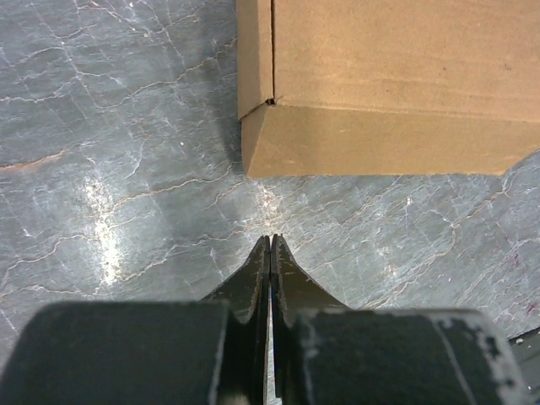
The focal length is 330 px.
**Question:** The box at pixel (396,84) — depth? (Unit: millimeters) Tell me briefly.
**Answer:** Somewhere near 144 millimetres.

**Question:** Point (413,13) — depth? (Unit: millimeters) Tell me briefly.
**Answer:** Somewhere near 145 millimetres.

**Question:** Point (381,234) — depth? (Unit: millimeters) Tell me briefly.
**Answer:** Somewhere near 210 millimetres.

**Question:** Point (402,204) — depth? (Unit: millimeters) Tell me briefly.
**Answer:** Somewhere near 212 millimetres.

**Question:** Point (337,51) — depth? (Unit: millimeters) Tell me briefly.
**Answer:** Somewhere near 135 millimetres.

